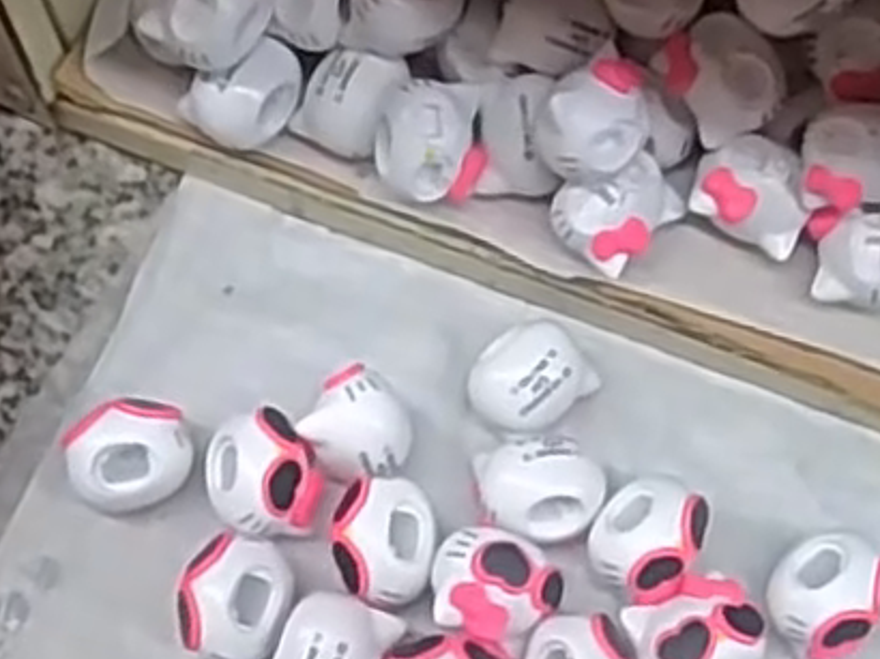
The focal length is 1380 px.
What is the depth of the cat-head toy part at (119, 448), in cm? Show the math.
Endpoints: (62, 454), (194, 454)
Real size ≈ 2.7 cm
Size in the image = 194 − 62 = 132 px
Distance from the camera = focal length × real size / size in the image = 1380 × 2.7 / 132 = 28.2 cm
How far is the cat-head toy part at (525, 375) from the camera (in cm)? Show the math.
Endpoints: (478, 415), (573, 339)
Real size ≈ 2.6 cm
Size in the image = √((573 − 478)² + (415 − 339)²) = 122 px
Distance from the camera = focal length × real size / size in the image = 1380 × 2.6 / 122 = 29.4 cm
